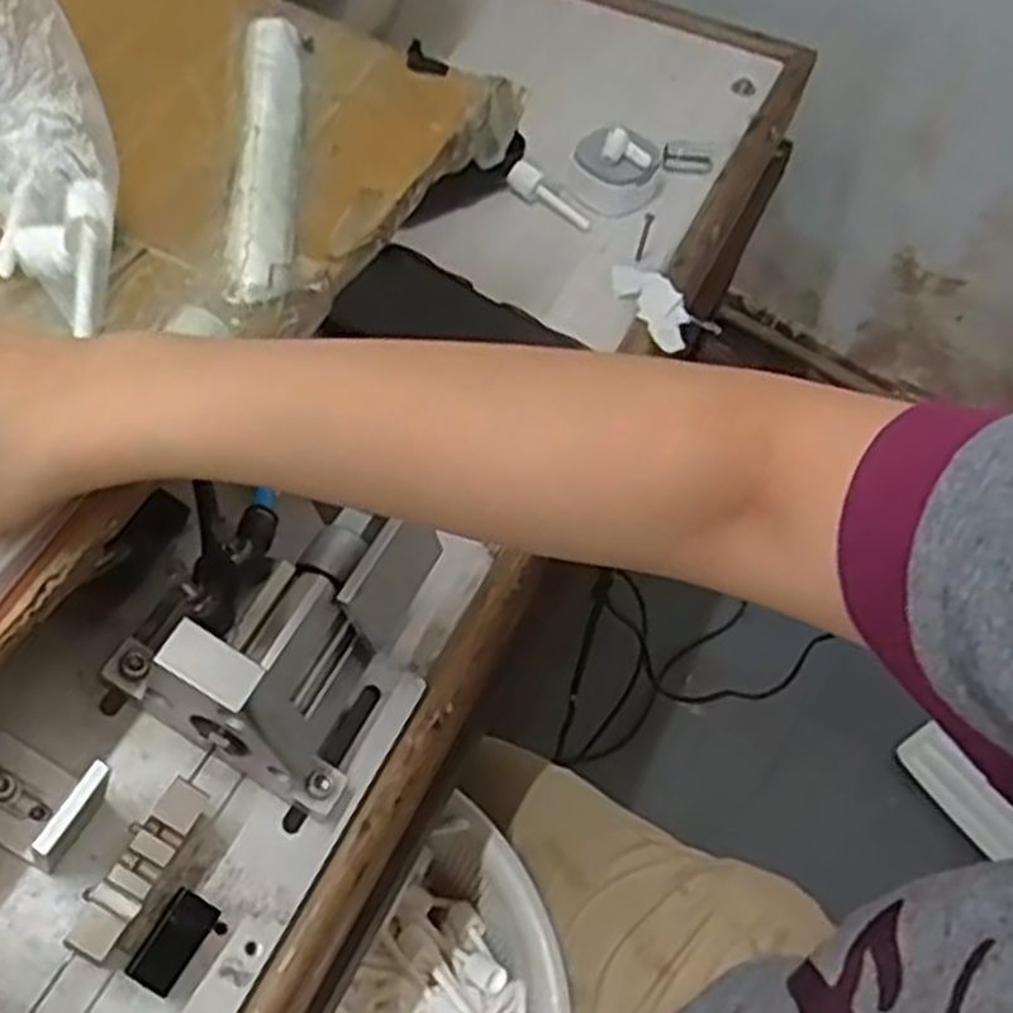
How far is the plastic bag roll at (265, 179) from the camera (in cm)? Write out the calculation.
Edges: (278, 17), (254, 306)
Actual size ~ 12.4 cm
Size in pixels = sqrt((278 - 254)**2 + (306 - 17)**2) = 290 px
Focal length ~ 970 px
Distance = focal length * actual size / size in pixels = 970 * 12.4 / 290 = 41.5 cm
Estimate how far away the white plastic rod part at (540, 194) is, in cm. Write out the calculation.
Edges: (513, 165), (588, 231)
Actual size ~ 6.7 cm
Size in pixels = sqrt((588 - 513)**2 + (231 - 165)**2) = 100 px
Distance = focal length * actual size / size in pixels = 970 * 6.7 / 100 = 65.0 cm
